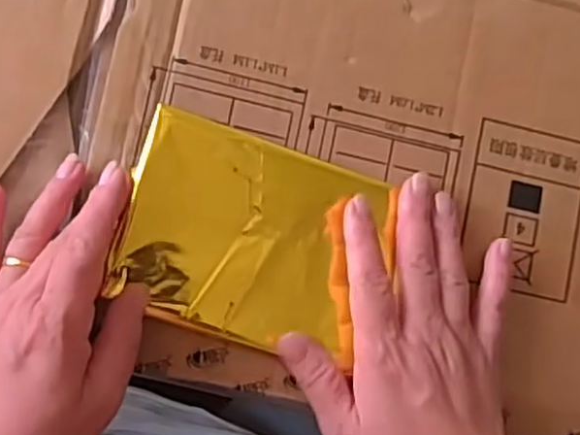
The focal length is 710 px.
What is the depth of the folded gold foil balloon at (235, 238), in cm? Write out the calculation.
Edges: (133, 174), (389, 267)
True size: about 14.1 cm
Size in the image = sqrt((389 - 133)^2 + (267 - 174)^2) = 272 px
Distance = focal length * true size / size in the image = 710 * 14.1 / 272 = 36.8 cm
